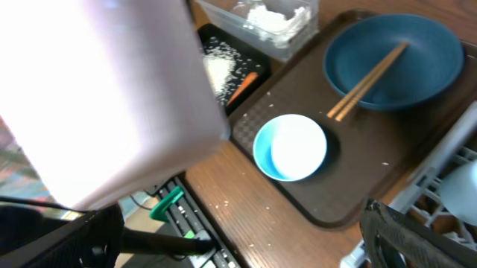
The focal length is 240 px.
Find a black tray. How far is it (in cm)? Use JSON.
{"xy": [216, 67], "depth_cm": 63.1}
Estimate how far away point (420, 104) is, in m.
0.40
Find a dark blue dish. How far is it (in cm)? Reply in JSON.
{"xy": [417, 74], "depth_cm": 41.7}
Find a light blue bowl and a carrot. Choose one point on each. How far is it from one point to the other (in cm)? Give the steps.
Light blue bowl: pixel (290, 146), depth ≈ 44.9 cm
Carrot: pixel (242, 88), depth ≈ 52.6 cm
Difference in the image plane ≈ 15.0 cm
Depth difference = 52.6 - 44.9 = 7.7 cm
Straight-line distance = √(difference in the image plane² + depth difference²) = √(15.0² + 7.7²) = 16.9 cm
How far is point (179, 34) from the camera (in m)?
0.08
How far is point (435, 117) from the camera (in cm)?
37.9
